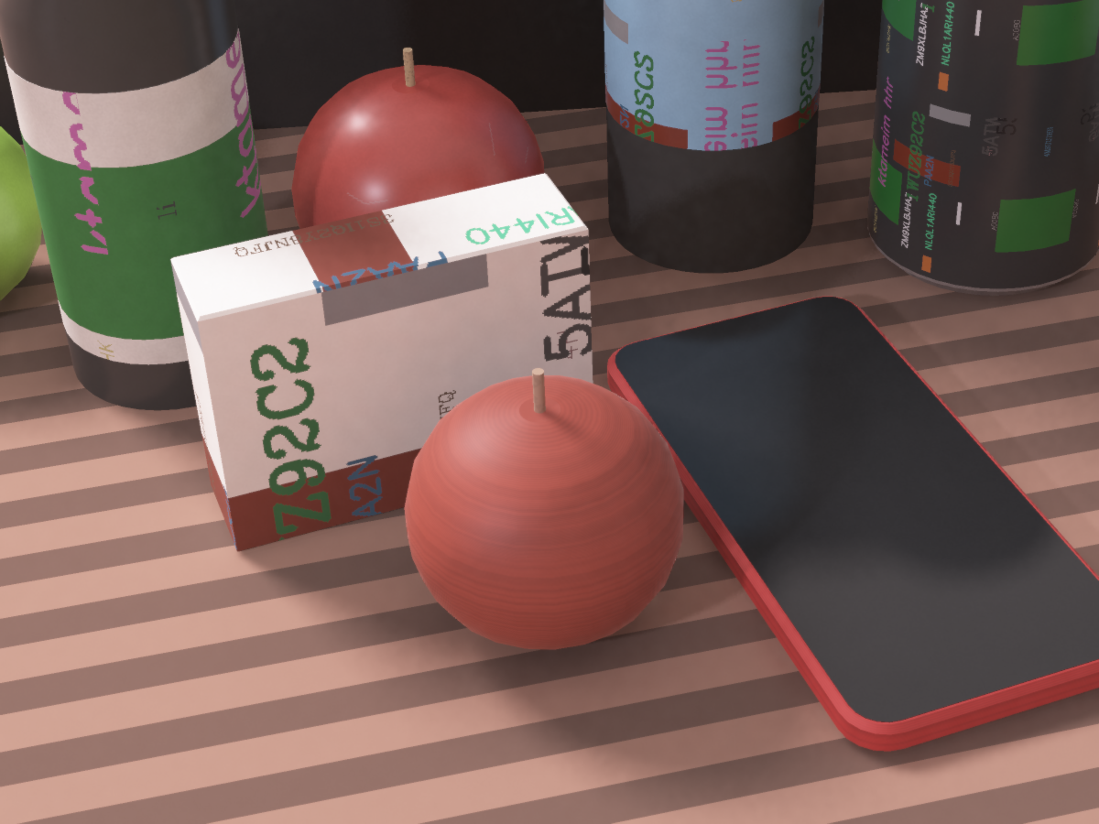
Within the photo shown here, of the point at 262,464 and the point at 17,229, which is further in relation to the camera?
the point at 17,229

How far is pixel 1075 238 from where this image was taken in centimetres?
55.2

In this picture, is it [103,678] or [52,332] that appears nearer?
[103,678]

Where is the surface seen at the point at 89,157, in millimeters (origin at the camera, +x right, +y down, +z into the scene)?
(-110, -61, 487)

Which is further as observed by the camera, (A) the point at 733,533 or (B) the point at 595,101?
(B) the point at 595,101

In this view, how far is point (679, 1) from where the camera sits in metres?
0.526

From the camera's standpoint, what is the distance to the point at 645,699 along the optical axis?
443 mm

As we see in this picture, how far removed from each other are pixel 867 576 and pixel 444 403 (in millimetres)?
107

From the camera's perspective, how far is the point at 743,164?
554 millimetres

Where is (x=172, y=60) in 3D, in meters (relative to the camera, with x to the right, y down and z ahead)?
(-0.089, -0.082, 0.477)

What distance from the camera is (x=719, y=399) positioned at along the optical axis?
1.687 ft

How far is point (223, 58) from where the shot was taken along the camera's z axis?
19.27 inches

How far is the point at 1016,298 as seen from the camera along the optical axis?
560 millimetres

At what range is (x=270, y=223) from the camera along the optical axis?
1.983 feet

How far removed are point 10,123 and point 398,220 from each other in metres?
0.222

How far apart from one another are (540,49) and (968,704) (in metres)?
0.290
